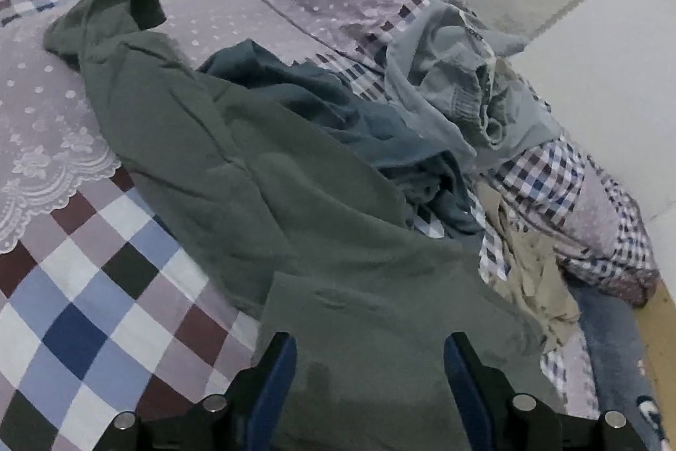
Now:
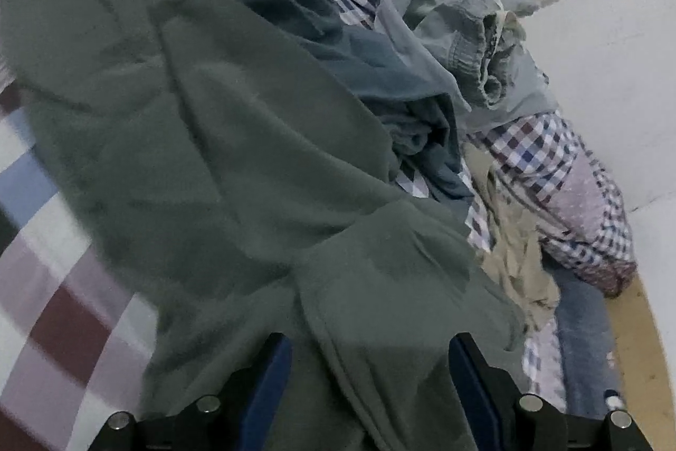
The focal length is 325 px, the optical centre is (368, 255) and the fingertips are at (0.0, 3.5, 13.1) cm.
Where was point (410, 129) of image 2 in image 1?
[422, 183]
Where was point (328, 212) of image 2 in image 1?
[368, 253]
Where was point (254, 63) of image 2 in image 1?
[301, 154]
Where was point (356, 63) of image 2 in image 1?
[372, 141]
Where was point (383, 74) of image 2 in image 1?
[393, 146]
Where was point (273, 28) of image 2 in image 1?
[308, 124]
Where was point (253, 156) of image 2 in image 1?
[311, 220]
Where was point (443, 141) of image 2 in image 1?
[452, 187]
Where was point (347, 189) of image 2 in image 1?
[378, 236]
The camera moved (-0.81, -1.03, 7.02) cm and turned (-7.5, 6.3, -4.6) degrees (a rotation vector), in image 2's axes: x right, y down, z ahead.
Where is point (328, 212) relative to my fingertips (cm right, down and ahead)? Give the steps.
In image 1: (368, 253)
Lens distortion: small
With the camera's turn undone = (368, 253) rotated by (7.5, -6.3, 4.6) degrees = (334, 209)
Parallax in x = 334 − 328 = 6 px, too small to triangulate
Estimated depth ≈ 16.7 cm
Right of the camera = (x − centre x) × depth ÷ focal length = (328 − 368) × 16.7 ÷ 325 = -2.1 cm
Down from the camera = (y − centre y) × depth ÷ focal length = (212 − 255) × 16.7 ÷ 325 = -2.2 cm
Offset = (right, down, depth) − fingertips = (-2.1, -2.2, 16.7) − (0.0, 3.5, 13.1) = (-2.1, -5.7, 3.6) cm
Between the fingers? no
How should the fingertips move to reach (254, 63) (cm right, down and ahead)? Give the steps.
In image 1: (301, 154)
Lens distortion: too large to triangulate
Estimated depth ≈ 14.1 cm
Right of the camera ≈ -6.0 cm
Down from the camera ≈ -10.1 cm
Offset = (right, down, depth) − fingertips = (-6.0, -10.1, 14.1) − (0.0, 3.5, 13.1) = (-6.0, -13.6, 1.0) cm
Between the fingers? no
